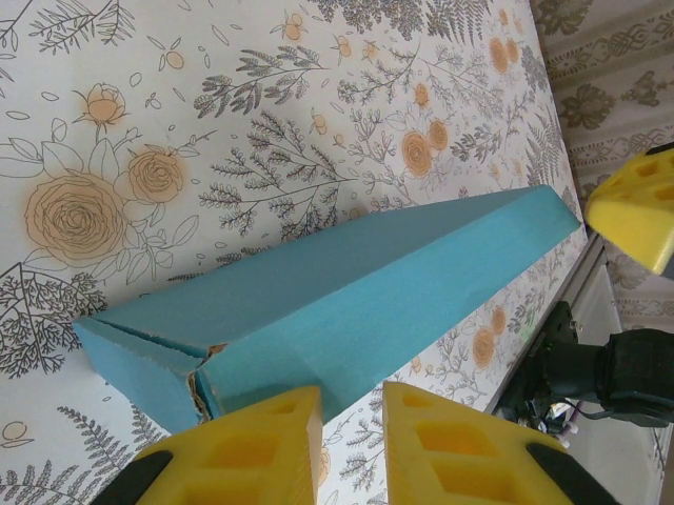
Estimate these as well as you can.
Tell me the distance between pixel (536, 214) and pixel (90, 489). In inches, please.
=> 9.4 inches
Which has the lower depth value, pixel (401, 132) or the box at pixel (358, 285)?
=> the box at pixel (358, 285)
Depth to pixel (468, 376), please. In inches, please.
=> 15.2 inches
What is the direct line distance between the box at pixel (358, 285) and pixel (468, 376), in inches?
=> 12.2 inches
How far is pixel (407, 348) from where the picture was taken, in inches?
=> 5.0 inches
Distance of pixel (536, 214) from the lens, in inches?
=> 7.6 inches
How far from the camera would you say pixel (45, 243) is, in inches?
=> 6.9 inches
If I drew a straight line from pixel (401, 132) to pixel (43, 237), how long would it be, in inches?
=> 10.3 inches
